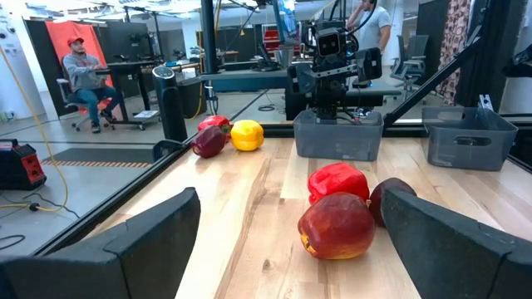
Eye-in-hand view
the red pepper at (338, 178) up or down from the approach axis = Down.
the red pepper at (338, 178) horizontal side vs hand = Right.
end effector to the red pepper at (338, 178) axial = 25.8 centimeters.
